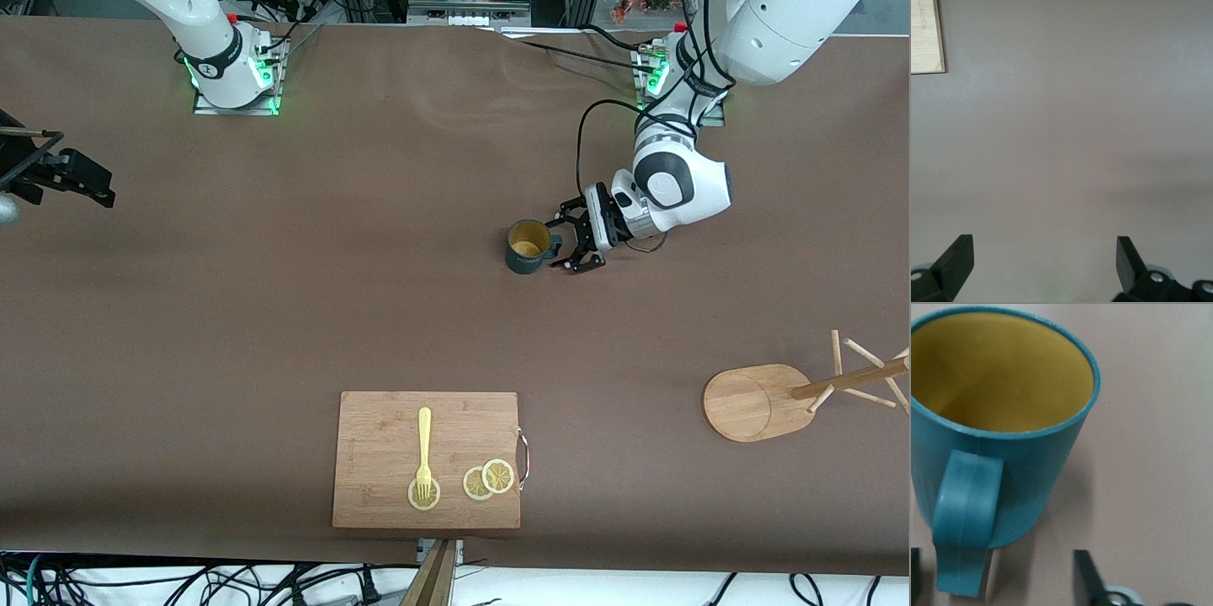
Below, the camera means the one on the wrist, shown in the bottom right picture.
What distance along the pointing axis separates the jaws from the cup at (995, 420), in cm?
4.5 cm.
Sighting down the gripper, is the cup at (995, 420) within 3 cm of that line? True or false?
False.
